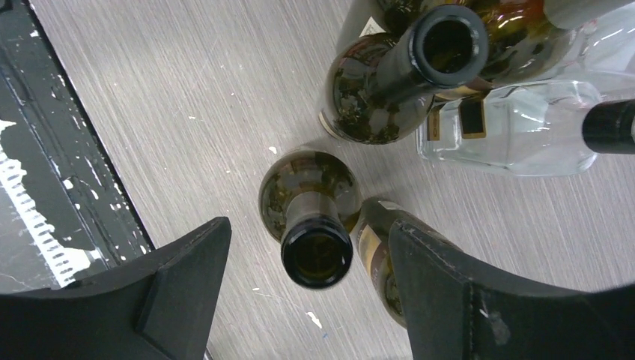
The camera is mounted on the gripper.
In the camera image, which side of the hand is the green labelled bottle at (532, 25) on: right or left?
right
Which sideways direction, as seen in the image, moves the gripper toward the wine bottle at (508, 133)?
right
